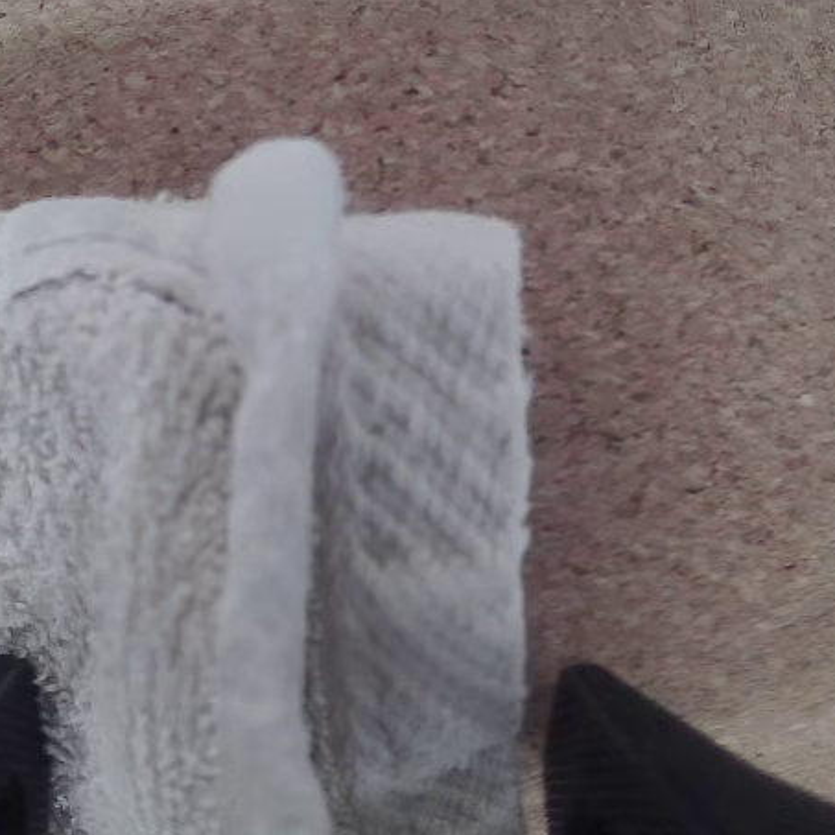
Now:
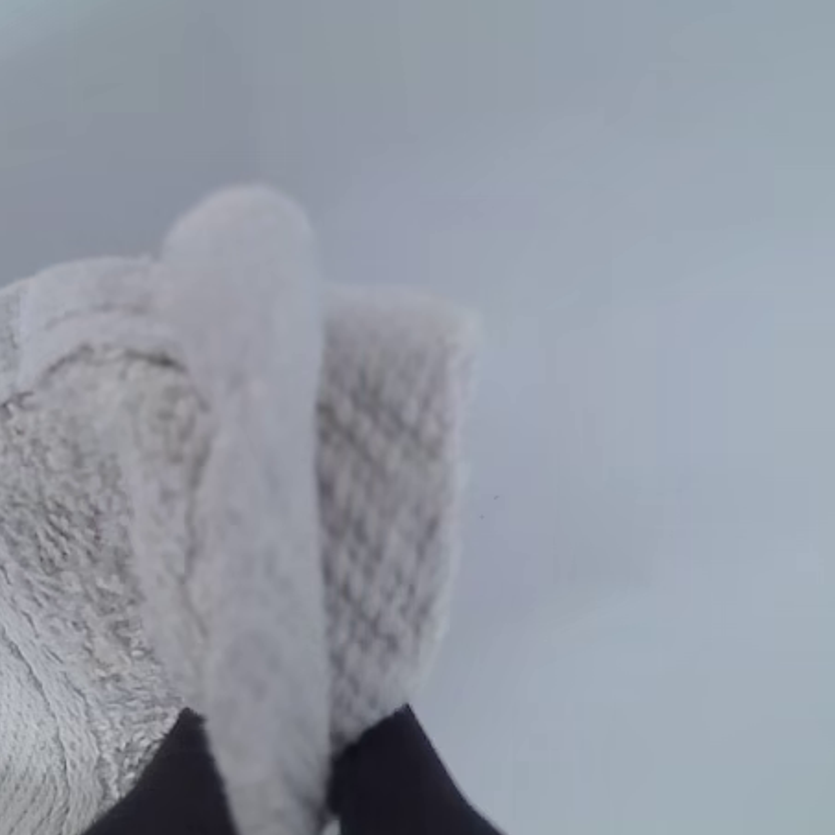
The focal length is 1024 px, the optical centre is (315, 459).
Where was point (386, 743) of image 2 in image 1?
on the gripper
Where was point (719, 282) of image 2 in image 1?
out of view
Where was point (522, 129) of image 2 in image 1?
out of view
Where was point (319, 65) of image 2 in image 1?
out of view
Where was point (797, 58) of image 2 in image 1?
out of view
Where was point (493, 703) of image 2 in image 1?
out of view
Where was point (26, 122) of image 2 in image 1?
out of view
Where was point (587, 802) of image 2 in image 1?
out of view
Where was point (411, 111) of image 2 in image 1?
out of view
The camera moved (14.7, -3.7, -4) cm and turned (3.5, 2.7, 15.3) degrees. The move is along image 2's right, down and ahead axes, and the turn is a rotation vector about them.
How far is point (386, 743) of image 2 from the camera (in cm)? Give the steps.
In image 1: it moves with the camera, so can't triangulate
Depth ≈ 7.3 cm
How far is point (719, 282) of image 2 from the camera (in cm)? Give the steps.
In image 1: out of view, so can't triangulate
Depth ≈ 13.4 cm
